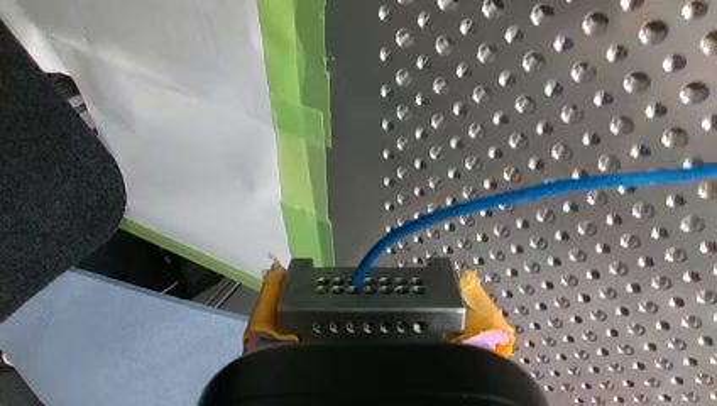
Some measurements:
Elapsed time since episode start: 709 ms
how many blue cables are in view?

There is one blue cable.

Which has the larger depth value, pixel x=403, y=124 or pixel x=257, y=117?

Pixel x=257, y=117 is the farther one.

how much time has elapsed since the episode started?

709 ms have elapsed since the episode started.

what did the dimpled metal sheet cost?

can't tell from a photo

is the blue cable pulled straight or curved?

curved

